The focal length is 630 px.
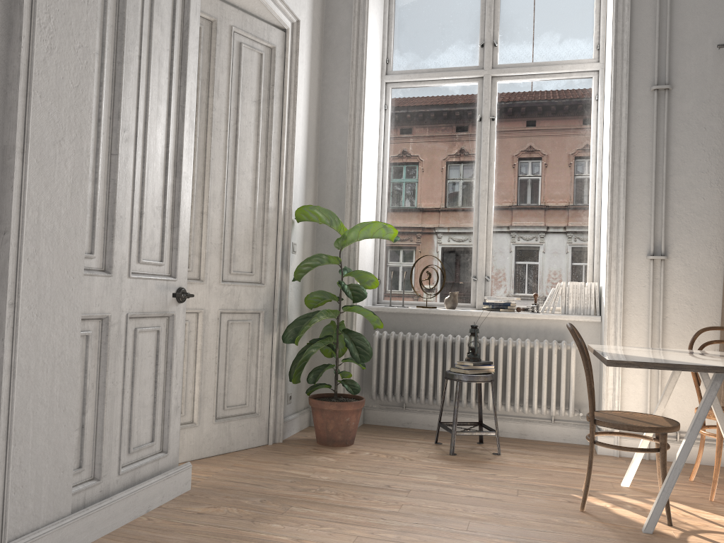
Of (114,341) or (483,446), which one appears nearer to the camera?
(114,341)

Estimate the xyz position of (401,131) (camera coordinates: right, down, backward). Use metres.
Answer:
(0.33, -1.23, -5.30)

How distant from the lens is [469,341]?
4.37 m

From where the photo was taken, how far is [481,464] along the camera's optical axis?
389 cm

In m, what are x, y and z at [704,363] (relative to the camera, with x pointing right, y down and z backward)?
(1.51, 0.38, -2.77)

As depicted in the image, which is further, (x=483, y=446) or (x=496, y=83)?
(x=496, y=83)

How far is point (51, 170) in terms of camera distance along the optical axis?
226 cm

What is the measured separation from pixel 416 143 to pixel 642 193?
72.5 inches

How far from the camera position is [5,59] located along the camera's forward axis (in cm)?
205

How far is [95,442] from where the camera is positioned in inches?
102

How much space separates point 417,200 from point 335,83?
115 cm

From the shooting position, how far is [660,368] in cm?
269

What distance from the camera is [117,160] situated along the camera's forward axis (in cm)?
263

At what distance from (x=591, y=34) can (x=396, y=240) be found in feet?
7.68

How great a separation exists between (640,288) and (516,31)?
7.57 ft

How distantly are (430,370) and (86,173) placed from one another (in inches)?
118

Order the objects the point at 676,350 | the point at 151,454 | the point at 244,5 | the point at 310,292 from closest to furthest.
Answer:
the point at 151,454
the point at 676,350
the point at 244,5
the point at 310,292

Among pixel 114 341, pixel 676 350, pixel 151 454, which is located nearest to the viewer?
pixel 114 341

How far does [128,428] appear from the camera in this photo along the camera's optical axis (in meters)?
2.79

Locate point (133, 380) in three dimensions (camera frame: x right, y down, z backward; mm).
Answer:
(-1025, 462, -2810)

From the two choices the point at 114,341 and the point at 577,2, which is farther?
the point at 577,2

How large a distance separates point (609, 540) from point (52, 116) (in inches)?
111

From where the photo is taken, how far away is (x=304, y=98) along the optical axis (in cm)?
463
